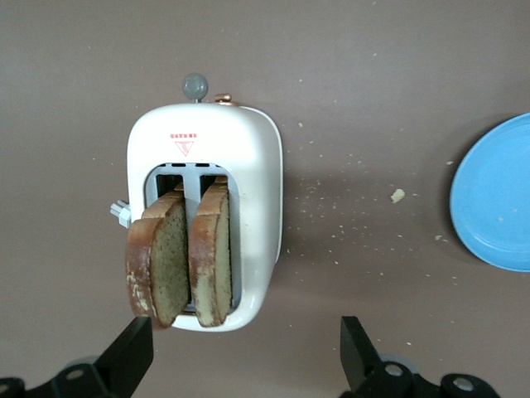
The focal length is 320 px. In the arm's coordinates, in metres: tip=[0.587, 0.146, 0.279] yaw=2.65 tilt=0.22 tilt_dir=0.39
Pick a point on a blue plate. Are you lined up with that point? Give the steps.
Blue plate: pixel (490, 190)
Where the gripper would land: (288, 194)
Gap right in the image: about 0.253 m
Gap up in the image: about 0.010 m
Image right, in the arm's axes = (cos(yaw), sin(yaw)) = (cos(2.65), sin(2.65)) = (-0.882, 0.472)
Image up, in the arm's axes = (-sin(yaw), cos(yaw)) = (-0.472, -0.882)
Move = gap right * image right + gap up * image up = 0.253 * (-0.882, 0.472) + 0.010 * (-0.472, -0.882) = (-0.228, 0.111) m
Goal = tip + move = (0.587, 0.146) + (-0.228, 0.111) = (0.359, 0.257) m
Length of the move = sqrt((-0.228)^2 + 0.111^2) = 0.254 m
Lined up (within 0.02 m)? 0.254 >= 0.02, so no
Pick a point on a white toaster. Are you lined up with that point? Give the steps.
White toaster: pixel (186, 143)
Where the gripper would land: (288, 194)
Gap right in the image: about -0.076 m
Gap up in the image: about 0.082 m
Image right, in the arm's axes = (cos(yaw), sin(yaw)) = (cos(2.65), sin(2.65)) = (-0.882, 0.472)
Image up, in the arm's axes = (-sin(yaw), cos(yaw)) = (-0.472, -0.882)
Move = gap right * image right + gap up * image up = -0.076 * (-0.882, 0.472) + 0.082 * (-0.472, -0.882) = (0.028, -0.108) m
Goal = tip + move = (0.587, 0.146) + (0.028, -0.108) = (0.615, 0.038) m
Length of the move = sqrt(0.028^2 + (-0.108)^2) = 0.112 m
Lined up (within 0.02 m)? 0.112 >= 0.02, so no
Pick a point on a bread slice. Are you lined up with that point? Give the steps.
Bread slice: pixel (209, 257)
Where the gripper would land: (288, 194)
Gap right in the image: about -0.040 m
Gap up in the image: about 0.007 m, after correcting for the viewing angle (in raw pixels, the point is below the landing spot)
Image right, in the arm's axes = (cos(yaw), sin(yaw)) = (cos(2.65), sin(2.65)) = (-0.882, 0.472)
Image up, in the arm's axes = (-sin(yaw), cos(yaw)) = (-0.472, -0.882)
Move = gap right * image right + gap up * image up = -0.040 * (-0.882, 0.472) + 0.007 * (-0.472, -0.882) = (0.032, -0.025) m
Goal = tip + move = (0.587, 0.146) + (0.032, -0.025) = (0.619, 0.121) m
Length of the move = sqrt(0.032^2 + (-0.025)^2) = 0.041 m
Lined up (within 0.02 m)? 0.041 >= 0.02, so no
